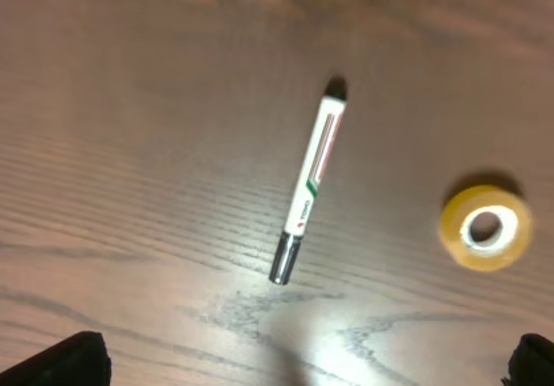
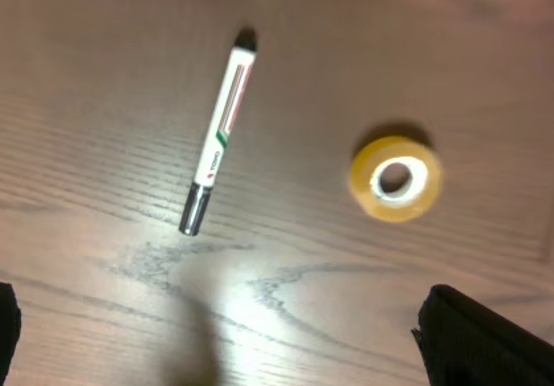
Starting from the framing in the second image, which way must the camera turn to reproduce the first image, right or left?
left
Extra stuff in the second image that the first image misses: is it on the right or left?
right
